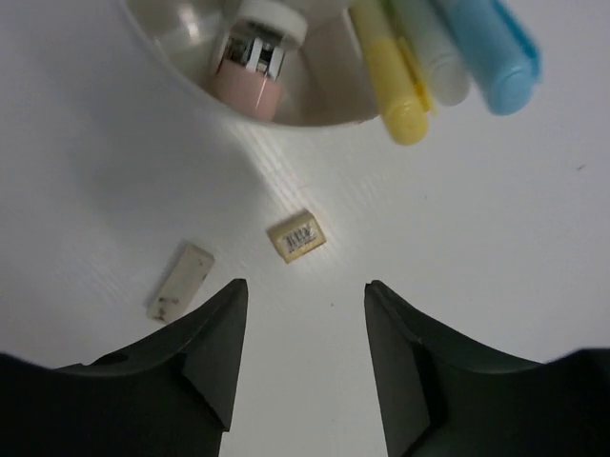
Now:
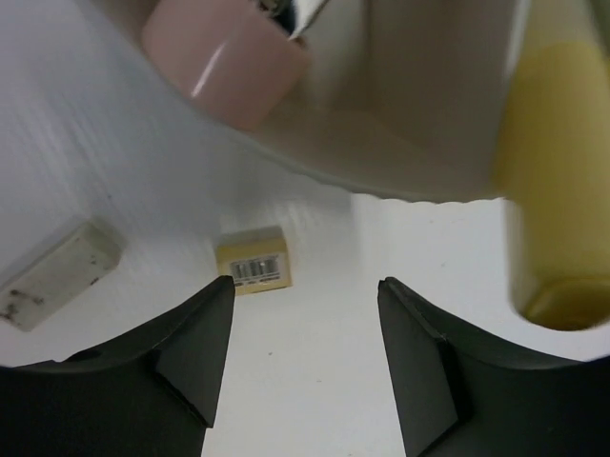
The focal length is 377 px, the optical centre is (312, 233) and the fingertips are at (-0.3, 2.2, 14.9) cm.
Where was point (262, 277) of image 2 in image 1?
[305, 241]
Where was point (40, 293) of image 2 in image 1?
[175, 296]
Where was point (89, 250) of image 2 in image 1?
[196, 257]
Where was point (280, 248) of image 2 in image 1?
[310, 218]
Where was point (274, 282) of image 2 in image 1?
[314, 241]
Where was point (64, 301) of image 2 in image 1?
[190, 297]
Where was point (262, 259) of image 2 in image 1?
[301, 228]
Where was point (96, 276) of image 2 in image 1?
[205, 273]
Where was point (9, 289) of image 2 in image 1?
[158, 298]
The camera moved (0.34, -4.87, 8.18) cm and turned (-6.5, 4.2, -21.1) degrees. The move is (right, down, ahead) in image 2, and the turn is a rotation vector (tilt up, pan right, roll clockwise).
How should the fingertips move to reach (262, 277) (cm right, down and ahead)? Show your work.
Match in image 1: (305, 241)
Lens distortion: small
Corrected for the turn = (305, 241) rotated by (6.5, -4.2, 21.1) degrees = (283, 191)
Shift in y = 191 − 277 = -86 px
Pixels from centre = 191 − 233 = -42 px
Depth = (focal length × move down − pixels from centre × move ahead) ÷ shift = (377 × (-4.87) − (-42) × 8.18) ÷ (-86) = (-1835.99 − (-343.56)) ÷ (-86) = -1492.43 ÷ (-86) = 17.4 cm
Right of the camera = (x − centre x) × depth ÷ focal length = (262 − 312) × 17.4 ÷ 377 = -2.3 cm
Down from the camera = (y − centre y) × depth ÷ focal length = (277 − 233) × 17.4 ÷ 377 = 2.0 cm
Offset = (right, down, depth) − fingertips = (-2.3, 2.0, 17.4) − (-0.3, 2.2, 14.9) = (-2.0, -0.2, 2.5) cm
If I closed now, would that point be between the fingertips? no
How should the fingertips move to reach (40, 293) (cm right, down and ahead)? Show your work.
Match in image 1: (175, 296)
Lens distortion: small
Corrected for the turn = (175, 296) rotated by (6.5, -4.2, 21.1) degrees = (138, 195)
Shift in x = 138 − 40 = 98 px
Pixels from centre = 138 − 312 = -174 px
Depth = (focal length × move right − pixels from centre × move ahead) ÷ shift = (377 × 0.34 − (-174) × 8.18) ÷ 98 = (128.18 − (-1423.32)) ÷ 98 = 1551.5 ÷ 98 = 15.8 cm
Right of the camera ≈ -11.6 cm
Down from the camera ≈ 2.6 cm
Offset = (right, down, depth) − fingertips = (-11.6, 2.6, 15.8) − (-0.3, 2.2, 14.9) = (-11.3, 0.4, 0.9) cm
If I closed now, would that point be between the fingertips? no
